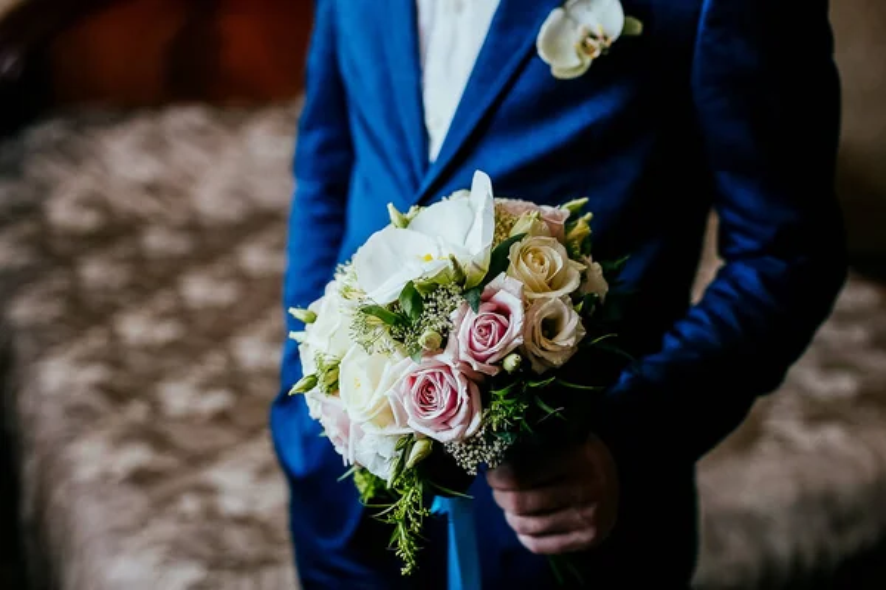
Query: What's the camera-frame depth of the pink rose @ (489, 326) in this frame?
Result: 1.09 m
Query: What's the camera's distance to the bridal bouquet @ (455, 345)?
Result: 1.10 m
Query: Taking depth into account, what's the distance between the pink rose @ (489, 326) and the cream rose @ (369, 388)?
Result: 0.10 m
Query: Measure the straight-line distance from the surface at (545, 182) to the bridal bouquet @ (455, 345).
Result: 0.25 m
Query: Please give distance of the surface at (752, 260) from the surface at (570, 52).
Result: 0.23 m
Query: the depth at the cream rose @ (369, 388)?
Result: 1.11 m
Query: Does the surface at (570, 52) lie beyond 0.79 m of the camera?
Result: yes
